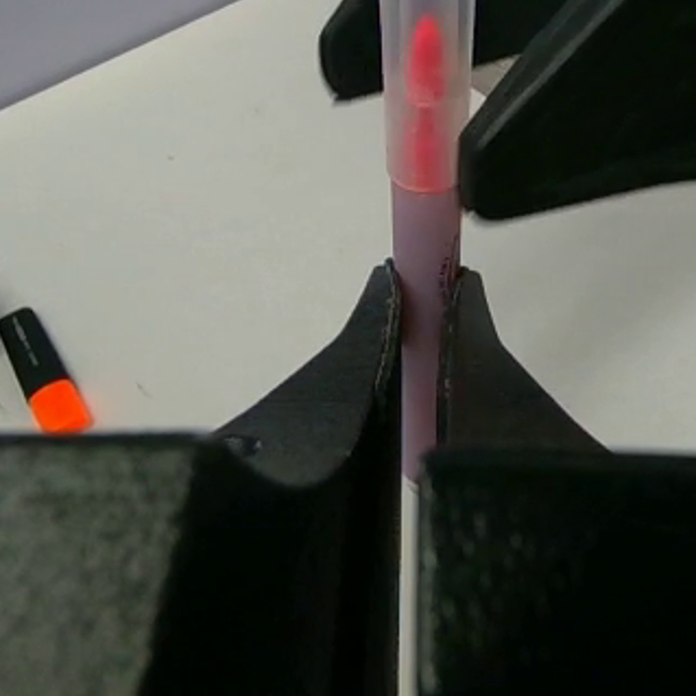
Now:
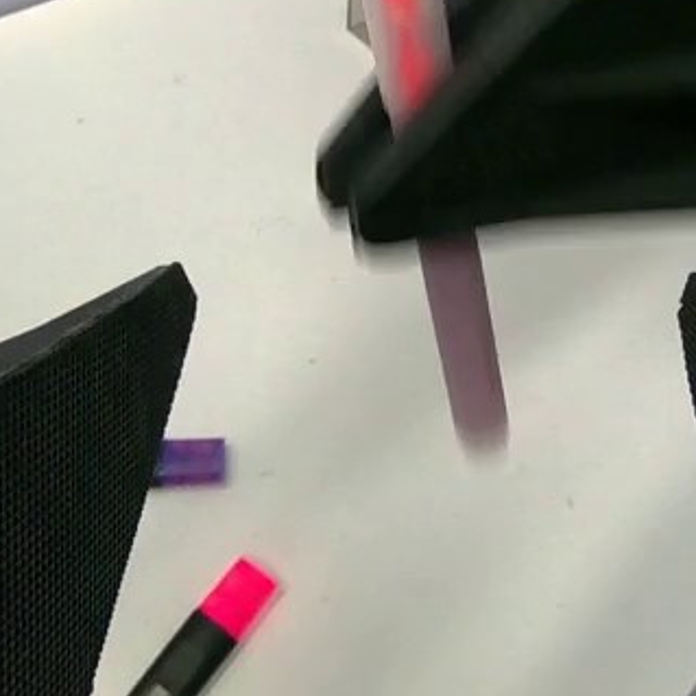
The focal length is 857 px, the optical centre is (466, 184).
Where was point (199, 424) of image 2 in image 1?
hidden
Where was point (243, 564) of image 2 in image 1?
hidden
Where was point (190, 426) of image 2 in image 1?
hidden
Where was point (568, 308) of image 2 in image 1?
[649, 308]
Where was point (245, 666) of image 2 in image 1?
hidden
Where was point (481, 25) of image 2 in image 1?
moved
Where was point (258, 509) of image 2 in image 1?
hidden
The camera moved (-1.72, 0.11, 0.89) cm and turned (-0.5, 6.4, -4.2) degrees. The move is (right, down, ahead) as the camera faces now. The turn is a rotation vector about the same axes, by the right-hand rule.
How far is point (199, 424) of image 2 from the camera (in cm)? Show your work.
In image 1: hidden, so can't triangulate
Depth ≈ 49.6 cm
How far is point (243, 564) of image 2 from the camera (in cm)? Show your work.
In image 1: hidden, so can't triangulate
Depth ≈ 43.9 cm
